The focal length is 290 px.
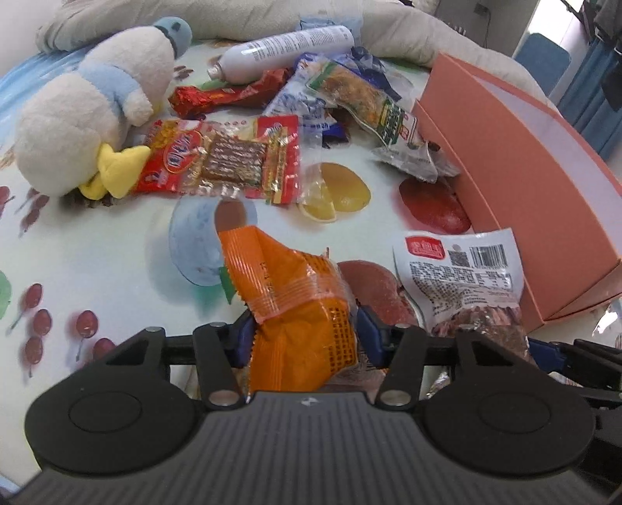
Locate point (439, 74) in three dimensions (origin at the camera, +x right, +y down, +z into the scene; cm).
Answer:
(17.1, -22.9, 31.9)

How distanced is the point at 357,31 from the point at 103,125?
47.5 centimetres

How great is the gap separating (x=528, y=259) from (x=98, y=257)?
34.8 centimetres

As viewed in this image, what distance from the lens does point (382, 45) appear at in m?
0.544

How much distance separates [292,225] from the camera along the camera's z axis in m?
0.232

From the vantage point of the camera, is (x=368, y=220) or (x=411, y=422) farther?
(x=368, y=220)

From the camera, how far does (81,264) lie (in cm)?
16.7

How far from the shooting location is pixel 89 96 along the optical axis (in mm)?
149

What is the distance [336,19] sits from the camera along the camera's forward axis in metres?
0.453

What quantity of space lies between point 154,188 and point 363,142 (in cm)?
23.2

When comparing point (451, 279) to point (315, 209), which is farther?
point (315, 209)

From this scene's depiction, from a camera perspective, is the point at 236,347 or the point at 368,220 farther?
the point at 368,220

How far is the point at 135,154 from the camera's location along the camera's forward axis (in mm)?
186

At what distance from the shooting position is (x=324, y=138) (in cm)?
31.0

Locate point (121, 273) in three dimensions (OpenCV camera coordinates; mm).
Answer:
(-134, 21, 173)

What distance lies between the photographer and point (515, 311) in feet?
0.507

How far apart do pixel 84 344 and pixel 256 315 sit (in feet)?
0.402
